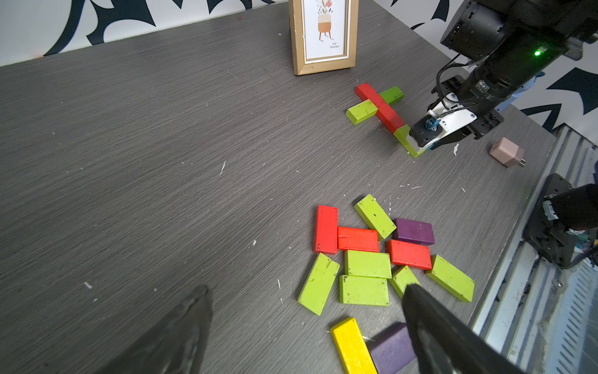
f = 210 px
How much reach is still needed along the approach axis to get level with the red block @ column 408, row 253? Use inches. Round it. Say it as you would aloud. six inches
Lateral offset, tool tip to the red block @ column 408, row 253? Use inches. Round it. Say it as you would aloud. right six inches
Going 9 inches along the direction the fingers point: short of the lime green block @ column 445, row 274 still? nope
What's the horizontal offset of the lime green block @ column 445, row 274 from the tool tip in this view? Use inches. Round it. Say it as you would aloud. right eight inches
